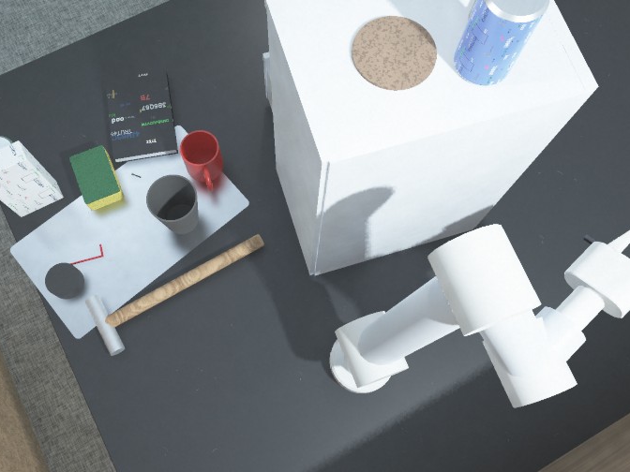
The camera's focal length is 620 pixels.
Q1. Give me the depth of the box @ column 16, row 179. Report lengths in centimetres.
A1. Its depth is about 105.2 cm.

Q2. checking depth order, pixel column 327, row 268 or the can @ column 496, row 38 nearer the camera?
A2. That's the can @ column 496, row 38.

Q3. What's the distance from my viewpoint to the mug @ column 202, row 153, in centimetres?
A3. 121.8 cm or so.

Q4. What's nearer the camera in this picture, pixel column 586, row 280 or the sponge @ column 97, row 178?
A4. It looks like pixel column 586, row 280 is nearer.

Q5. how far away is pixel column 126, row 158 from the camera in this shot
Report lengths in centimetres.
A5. That's 120.3 cm.

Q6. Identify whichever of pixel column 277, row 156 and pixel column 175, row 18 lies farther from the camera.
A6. It would be pixel column 175, row 18.

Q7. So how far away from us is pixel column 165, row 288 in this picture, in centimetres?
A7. Maybe 111.0 cm.

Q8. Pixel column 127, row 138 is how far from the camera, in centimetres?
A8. Depth: 120.7 cm.

